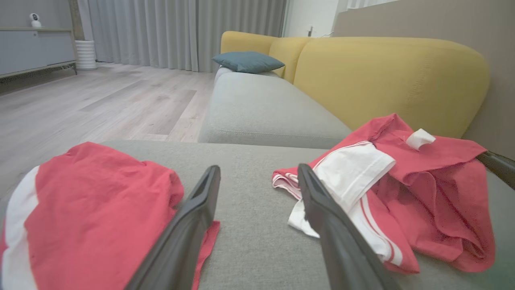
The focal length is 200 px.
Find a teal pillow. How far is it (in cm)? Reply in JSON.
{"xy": [247, 61], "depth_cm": 158.3}
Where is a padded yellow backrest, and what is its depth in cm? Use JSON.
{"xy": [386, 76], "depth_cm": 65.2}
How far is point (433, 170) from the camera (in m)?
0.243
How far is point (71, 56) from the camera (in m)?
2.156
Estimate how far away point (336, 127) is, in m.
0.717
